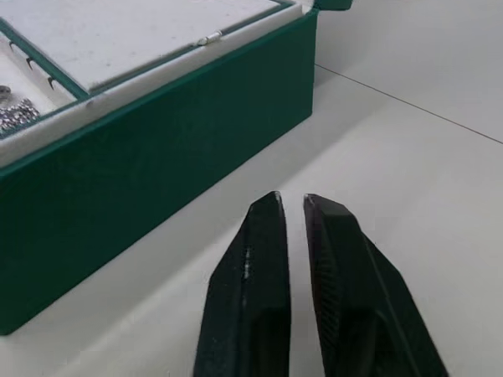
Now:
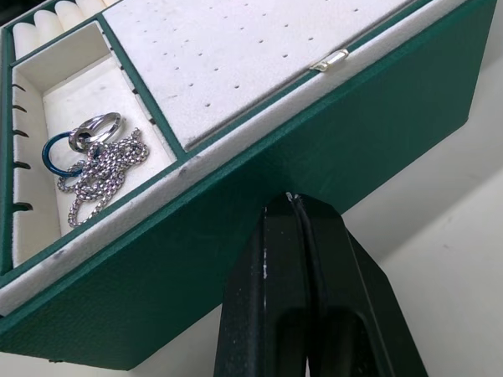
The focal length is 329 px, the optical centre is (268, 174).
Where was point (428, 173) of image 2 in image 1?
[287, 158]
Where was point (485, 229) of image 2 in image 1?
[325, 193]
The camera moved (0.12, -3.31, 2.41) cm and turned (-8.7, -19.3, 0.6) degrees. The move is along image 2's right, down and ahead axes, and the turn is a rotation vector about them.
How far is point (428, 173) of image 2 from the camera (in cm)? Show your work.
In image 1: (287, 158)
Lens distortion: small
With the camera's turn undone = (287, 158) rotated by (8.7, 19.3, -0.6) degrees = (406, 102)
Disparity in y = 102 - 173 = -71 px
Pixels from centre = 102 - 174 = -72 px
Depth = (focal length * move down - pixels from centre * move ahead) / disparity = (329 * (-3.31) - (-72) * 2.41) / (-71) = (-1088.99 - (-173.52)) / (-71) = -915.47 / (-71) = 12.9 cm
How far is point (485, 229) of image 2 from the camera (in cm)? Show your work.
In image 1: (325, 193)
Lens distortion: small
With the camera's turn undone = (325, 193) rotated by (8.7, 19.3, -0.6) degrees = (452, 140)
Disparity in y = 140 - 229 = -89 px
Pixels from centre = 140 - 174 = -34 px
Depth = (focal length * move down - pixels from centre * move ahead) / disparity = (329 * (-3.31) - (-34) * 2.41) / (-89) = (-1088.99 - (-81.94)) / (-89) = -1007.05 / (-89) = 11.3 cm
